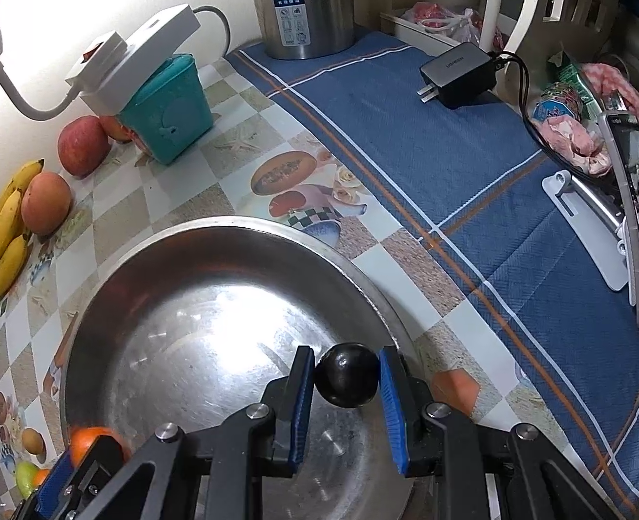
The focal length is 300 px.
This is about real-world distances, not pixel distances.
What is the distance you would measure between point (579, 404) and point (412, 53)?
1.347ft

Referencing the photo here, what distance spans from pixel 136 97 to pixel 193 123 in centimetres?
7.1

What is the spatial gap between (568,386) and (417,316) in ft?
0.384

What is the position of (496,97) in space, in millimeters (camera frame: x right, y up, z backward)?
(191, 185, -255)

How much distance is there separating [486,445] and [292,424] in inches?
2.14

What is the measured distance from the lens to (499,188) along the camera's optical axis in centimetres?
20.0

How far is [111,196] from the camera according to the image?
0.254 meters

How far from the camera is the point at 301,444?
7.0 cm

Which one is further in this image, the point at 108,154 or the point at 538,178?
the point at 108,154

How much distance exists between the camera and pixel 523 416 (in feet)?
0.418

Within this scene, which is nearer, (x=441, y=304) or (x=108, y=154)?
(x=441, y=304)

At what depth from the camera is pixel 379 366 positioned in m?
0.113

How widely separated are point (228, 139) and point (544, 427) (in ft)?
1.103

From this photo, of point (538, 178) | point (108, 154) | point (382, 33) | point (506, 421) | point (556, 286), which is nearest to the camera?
point (506, 421)

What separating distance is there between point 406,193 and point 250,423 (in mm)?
182

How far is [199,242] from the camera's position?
0.583ft

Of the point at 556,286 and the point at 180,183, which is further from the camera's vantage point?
the point at 180,183

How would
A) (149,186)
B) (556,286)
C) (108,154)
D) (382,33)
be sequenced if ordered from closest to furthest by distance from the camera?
1. (556,286)
2. (149,186)
3. (108,154)
4. (382,33)

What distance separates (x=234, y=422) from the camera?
0.071 m

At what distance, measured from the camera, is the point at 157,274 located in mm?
182

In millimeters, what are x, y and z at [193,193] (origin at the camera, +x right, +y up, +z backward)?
(-106, 57, -233)

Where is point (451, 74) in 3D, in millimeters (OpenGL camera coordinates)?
(117, 175, -219)

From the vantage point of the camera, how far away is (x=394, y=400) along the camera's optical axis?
81mm
